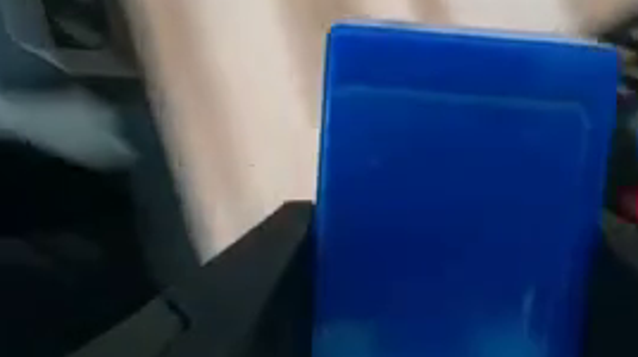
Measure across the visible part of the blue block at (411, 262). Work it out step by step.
True size ≈ 3.3 cm
Opposite edges: (315, 253), (587, 281)
Apparent size = √((587 - 315)² + (281 - 253)²) = 273 px
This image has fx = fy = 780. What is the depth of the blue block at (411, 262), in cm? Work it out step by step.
Distance from the camera = focal length · true size / apparent size = 780 · 3.3 / 273 = 9.4 cm
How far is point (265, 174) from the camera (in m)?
0.251
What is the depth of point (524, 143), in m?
0.090
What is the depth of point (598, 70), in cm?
8.9
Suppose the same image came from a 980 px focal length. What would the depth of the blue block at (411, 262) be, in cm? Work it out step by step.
Distance from the camera = focal length · true size / apparent size = 980 · 3.3 / 273 = 11.8 cm
